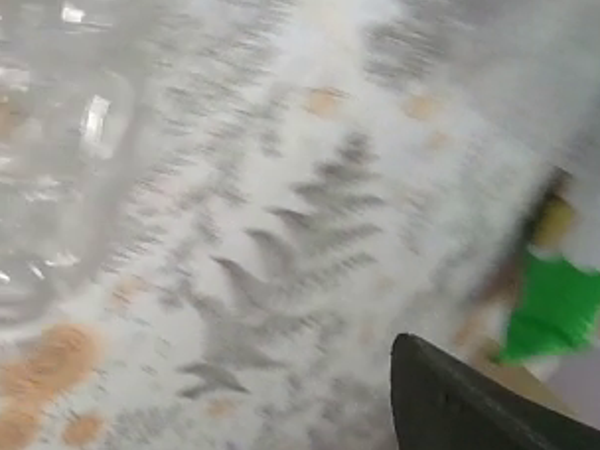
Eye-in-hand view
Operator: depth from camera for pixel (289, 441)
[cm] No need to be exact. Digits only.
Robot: 47
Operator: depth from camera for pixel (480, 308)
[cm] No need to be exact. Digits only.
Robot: 51
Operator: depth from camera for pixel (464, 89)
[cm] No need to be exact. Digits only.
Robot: 36
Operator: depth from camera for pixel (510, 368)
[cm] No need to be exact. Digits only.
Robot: 53
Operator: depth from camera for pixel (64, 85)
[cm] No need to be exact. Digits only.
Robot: 24
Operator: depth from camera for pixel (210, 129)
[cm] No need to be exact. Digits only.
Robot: 28
